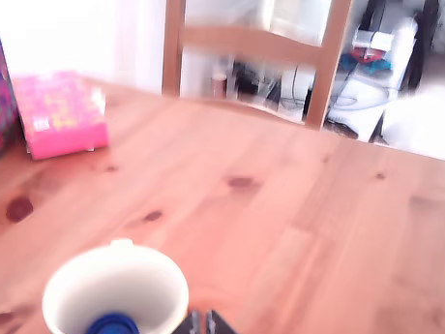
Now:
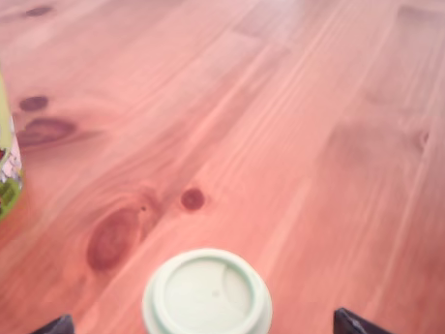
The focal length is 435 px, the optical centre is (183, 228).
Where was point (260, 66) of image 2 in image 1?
[317, 256]
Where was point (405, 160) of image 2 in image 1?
out of view
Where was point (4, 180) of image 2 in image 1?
out of view
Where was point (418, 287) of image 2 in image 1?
out of view
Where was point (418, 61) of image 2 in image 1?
[428, 247]
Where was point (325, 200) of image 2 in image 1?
out of view
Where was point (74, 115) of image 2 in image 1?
[198, 304]
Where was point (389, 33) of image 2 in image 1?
[404, 222]
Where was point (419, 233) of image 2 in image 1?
out of view
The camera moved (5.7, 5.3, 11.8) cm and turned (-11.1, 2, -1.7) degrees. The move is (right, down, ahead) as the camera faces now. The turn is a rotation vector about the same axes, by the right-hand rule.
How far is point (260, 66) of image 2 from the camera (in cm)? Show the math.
In image 1: (317, 256)
Lens distortion: small
Corrected for the turn = (317, 256) rotated by (11.1, -2, 1.7) degrees = (302, 175)
Shift in y = 175 - 66 = 109 px
Pixels from centre = 175 - 228 = -53 px
Depth = (focal length * move down - pixels from centre * move ahead) / shift = (435 * 5.3 - (-53) * 11.8) / 109 = (2305.5 - (-625.4)) / 109 = 2930.9 / 109 = 26.9 cm
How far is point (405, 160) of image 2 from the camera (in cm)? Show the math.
In image 1: out of view, so can't triangulate
Depth by eye: about 22.0 cm
